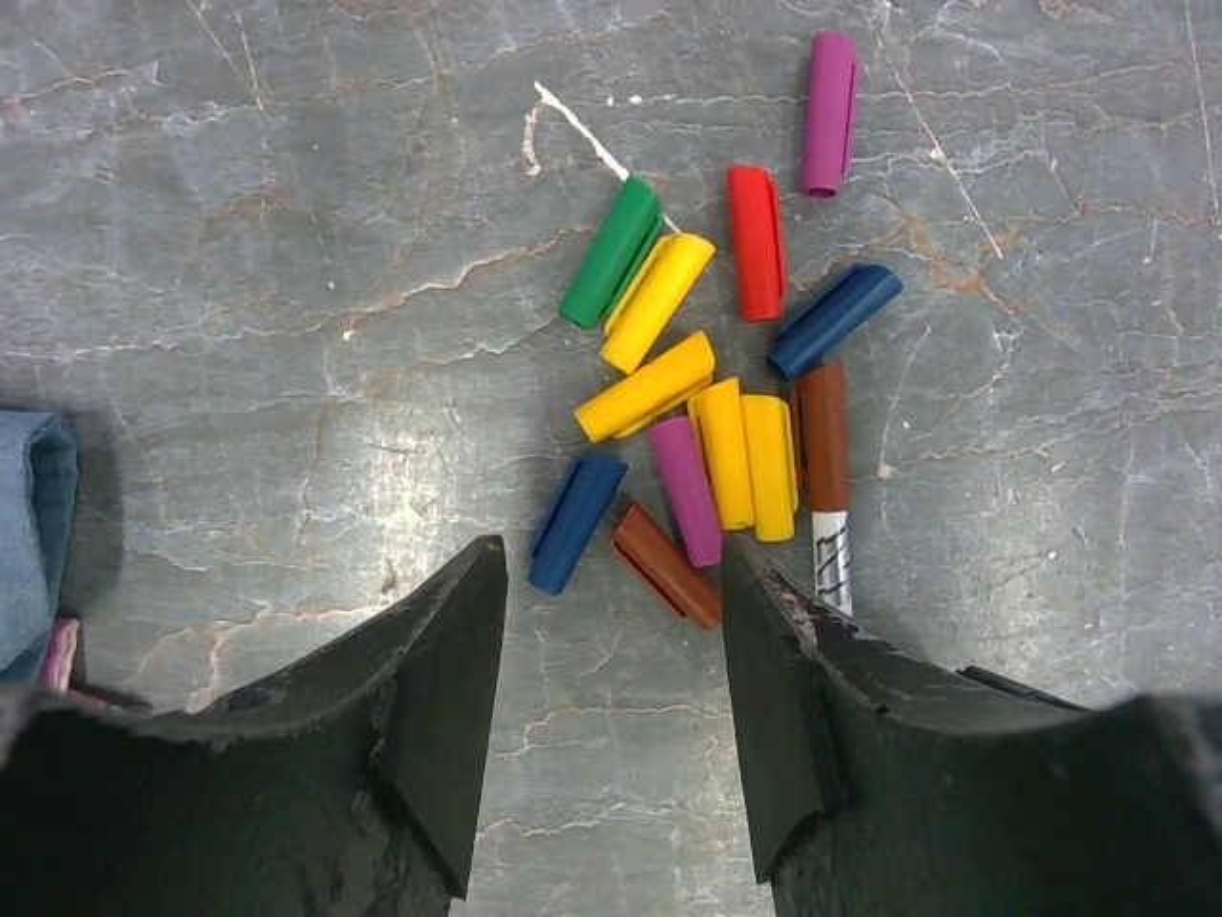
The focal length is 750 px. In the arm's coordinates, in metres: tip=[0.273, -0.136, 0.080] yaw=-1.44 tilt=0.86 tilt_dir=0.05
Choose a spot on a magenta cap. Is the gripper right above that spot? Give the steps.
Magenta cap: pixel (680, 463)
Going straight down, the gripper lands at: (593, 521)
Gap right in the image ≈ 0.024 m
Gap up in the image ≈ 0.016 m
Image right, in the arm's axes = (cos(yaw), sin(yaw)) = (cos(-1.44), sin(-1.44)) = (0.130, -0.991)
Image up, in the arm's axes = (-sin(yaw), cos(yaw)) = (0.991, 0.130)
Move = gap right * image right + gap up * image up = 0.024 * (0.130, -0.991) + 0.016 * (0.991, 0.130) = (0.019, -0.022) m
Target = tip + move = (0.273, -0.136) + (0.019, -0.022) = (0.292, -0.158) m
Length of the move = sqrt(0.019^2 + (-0.022)^2) = 0.029 m
Lined up (within 0.02 m)? 0.029 >= 0.02, so no
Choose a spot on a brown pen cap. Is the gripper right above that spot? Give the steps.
Brown pen cap: pixel (642, 545)
Going straight down, the gripper lands at: (593, 521)
Gap right in the image ≈ 0.013 m
Gap up in the image ≈ -0.007 m
Image right, in the arm's axes = (cos(yaw), sin(yaw)) = (cos(-1.44), sin(-1.44)) = (0.130, -0.991)
Image up, in the arm's axes = (-sin(yaw), cos(yaw)) = (0.991, 0.130)
Move = gap right * image right + gap up * image up = 0.013 * (0.130, -0.991) + (-0.007) * (0.991, 0.130) = (-0.005, -0.014) m
Target = tip + move = (0.273, -0.136) + (-0.005, -0.014) = (0.268, -0.150) m
Length of the move = sqrt((-0.005)^2 + (-0.014)^2) = 0.015 m
Lined up (within 0.02 m)? 0.015 < 0.02, so yes
